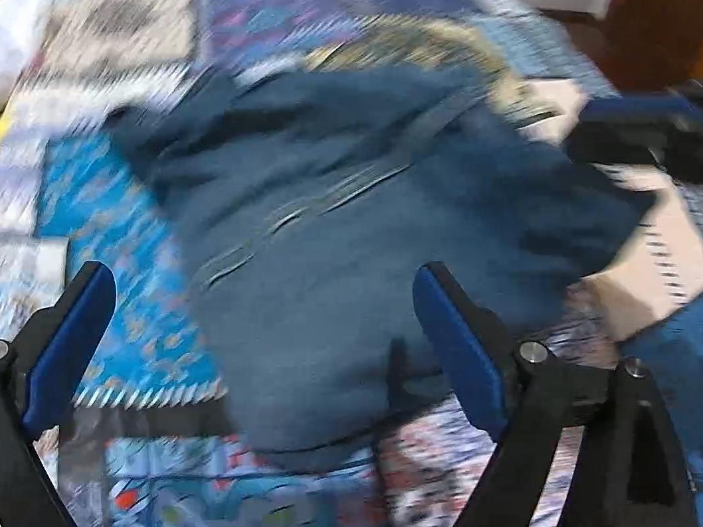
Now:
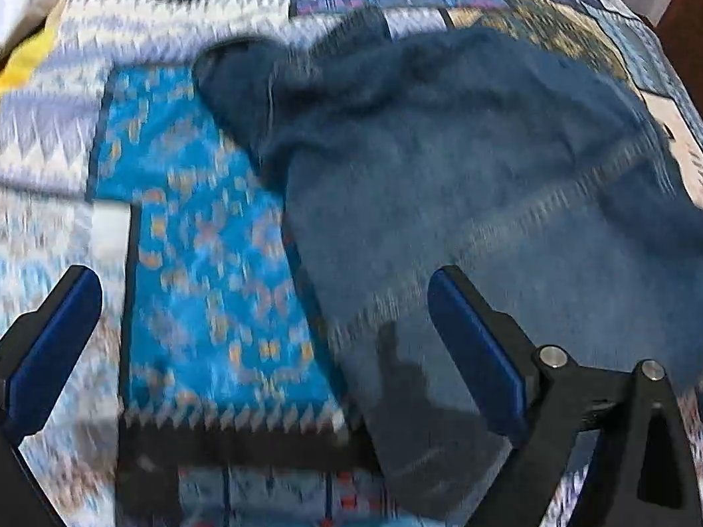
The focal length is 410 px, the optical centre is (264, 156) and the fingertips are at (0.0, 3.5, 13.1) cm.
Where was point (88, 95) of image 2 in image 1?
[32, 162]
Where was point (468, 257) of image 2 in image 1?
[276, 240]
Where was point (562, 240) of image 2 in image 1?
[363, 213]
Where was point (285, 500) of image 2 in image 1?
[190, 464]
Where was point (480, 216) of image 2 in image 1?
[287, 206]
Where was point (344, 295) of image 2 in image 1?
[210, 290]
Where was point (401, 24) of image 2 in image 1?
[266, 70]
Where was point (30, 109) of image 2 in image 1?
out of view
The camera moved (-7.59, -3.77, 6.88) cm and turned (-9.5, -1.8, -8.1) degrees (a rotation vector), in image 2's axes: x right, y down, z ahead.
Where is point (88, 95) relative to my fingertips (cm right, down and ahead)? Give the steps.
Match in image 1: (32, 162)
Lens distortion: too large to triangulate
Depth by eye: about 27.5 cm
Right of the camera: about -12.8 cm
Down from the camera: about -4.4 cm
Offset = (right, down, depth) - fingertips = (-12.8, -4.4, 27.5) - (0.0, 3.5, 13.1) = (-12.8, -7.9, 14.4) cm
If I closed now, would that point be between the fingertips? no
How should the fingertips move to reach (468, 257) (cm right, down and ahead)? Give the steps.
Match in image 1: (276, 240)
Lens distortion: too large to triangulate
Depth by eye: about 15.7 cm
Right of the camera: about 8.8 cm
Down from the camera: about 4.4 cm
Offset = (right, down, depth) - fingertips = (8.8, 4.4, 15.7) - (0.0, 3.5, 13.1) = (8.8, 0.9, 2.6) cm
If I closed now, would that point be between the fingertips? no
